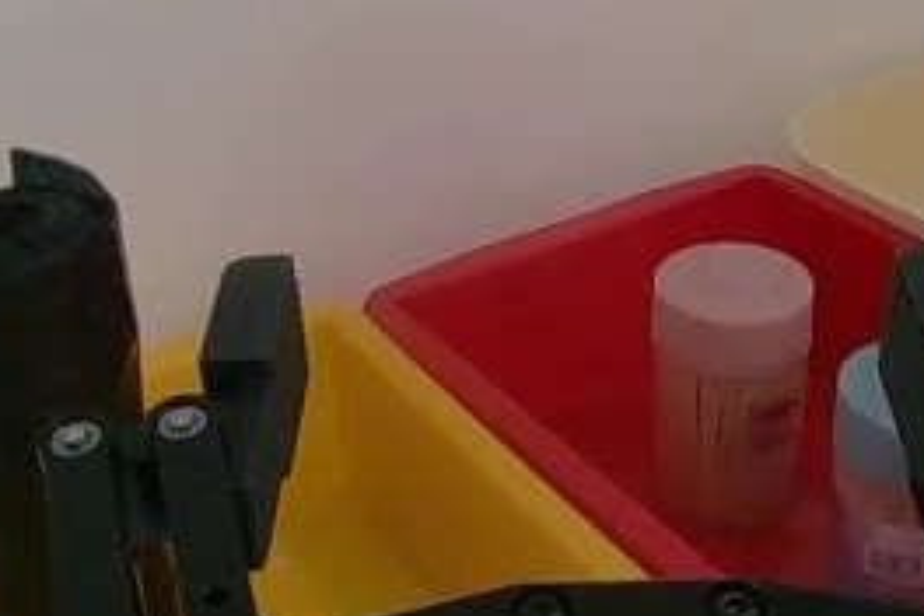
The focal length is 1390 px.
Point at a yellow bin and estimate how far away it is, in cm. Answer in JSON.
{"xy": [411, 512], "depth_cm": 41.8}
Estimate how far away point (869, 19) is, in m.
0.661
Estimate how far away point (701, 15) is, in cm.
60.1
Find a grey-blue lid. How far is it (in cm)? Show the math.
Position in the image: (852, 428)
Edges: (845, 357), (878, 482)
Size in the image = √((878 − 845)² + (482 − 357)²) = 129 px
Physical size ≈ 3.5 cm
Distance = focal length × physical size / size in the image = 1390 × 3.5 / 129 = 37.7 cm
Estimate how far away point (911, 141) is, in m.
0.606
